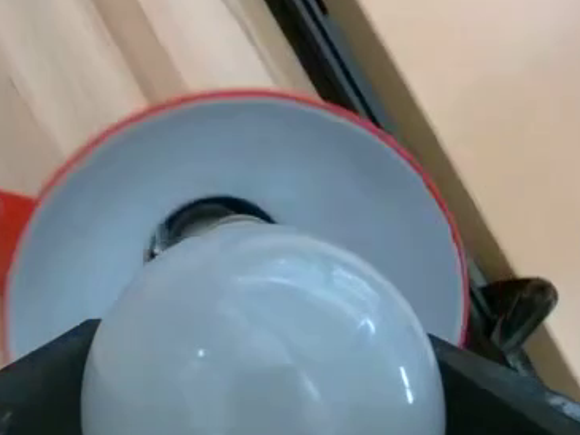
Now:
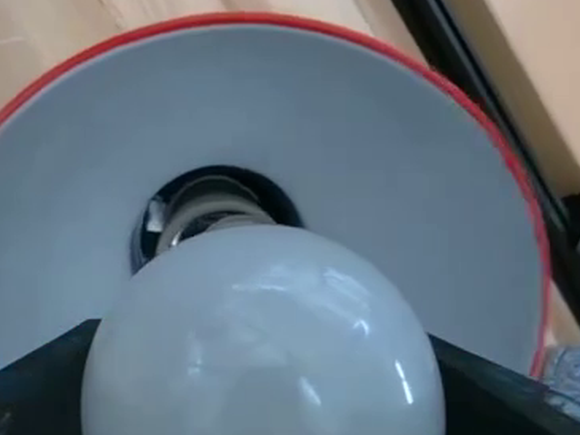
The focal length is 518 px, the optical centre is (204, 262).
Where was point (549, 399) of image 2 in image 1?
on the gripper
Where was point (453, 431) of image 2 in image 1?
on the gripper
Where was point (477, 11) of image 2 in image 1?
[403, 104]
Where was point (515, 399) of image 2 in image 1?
on the gripper
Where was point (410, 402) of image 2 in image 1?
on the gripper
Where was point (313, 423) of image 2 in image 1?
moved
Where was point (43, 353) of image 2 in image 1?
on the gripper
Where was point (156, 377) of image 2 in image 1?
moved
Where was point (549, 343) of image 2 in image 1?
hidden
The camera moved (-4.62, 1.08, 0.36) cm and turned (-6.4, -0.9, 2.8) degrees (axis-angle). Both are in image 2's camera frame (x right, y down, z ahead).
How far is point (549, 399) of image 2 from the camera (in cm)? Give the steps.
In image 1: it moves with the camera, so can't triangulate
Depth: about 7.2 cm
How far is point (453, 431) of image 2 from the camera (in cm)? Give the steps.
In image 1: it moves with the camera, so can't triangulate
Depth: about 8.1 cm
